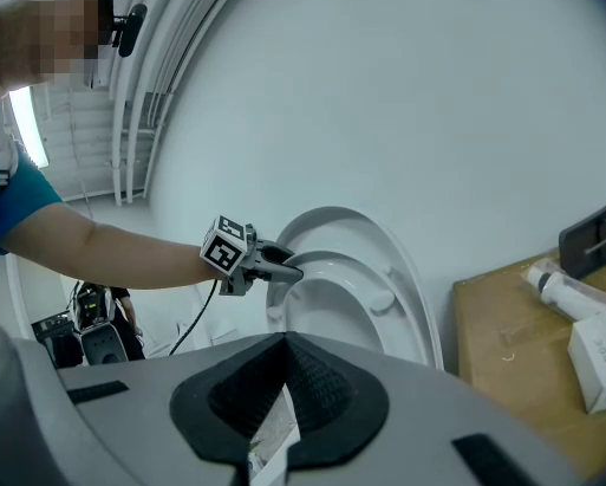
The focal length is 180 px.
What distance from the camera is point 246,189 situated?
0.830 m

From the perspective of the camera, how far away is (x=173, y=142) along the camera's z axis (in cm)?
123.9

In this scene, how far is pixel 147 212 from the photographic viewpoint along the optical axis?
2.121 meters

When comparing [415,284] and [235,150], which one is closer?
[415,284]

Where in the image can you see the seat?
[350, 289]

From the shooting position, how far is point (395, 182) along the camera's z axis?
472mm

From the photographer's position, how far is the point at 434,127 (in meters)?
0.372

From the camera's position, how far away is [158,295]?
1.953 m

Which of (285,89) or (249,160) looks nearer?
(285,89)

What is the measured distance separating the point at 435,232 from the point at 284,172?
0.560m

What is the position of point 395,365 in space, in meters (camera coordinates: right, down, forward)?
(0.042, 0.055, 0.067)

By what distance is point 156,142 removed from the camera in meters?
1.371

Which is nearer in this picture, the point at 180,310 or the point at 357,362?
the point at 357,362

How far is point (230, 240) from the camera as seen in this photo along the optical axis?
0.273 m

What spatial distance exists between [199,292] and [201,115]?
155.6cm

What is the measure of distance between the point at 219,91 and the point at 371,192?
1022 millimetres

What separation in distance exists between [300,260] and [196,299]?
1841 mm

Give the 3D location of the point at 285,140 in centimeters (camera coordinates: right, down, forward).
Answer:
(-6.4, -40.3, 64.1)
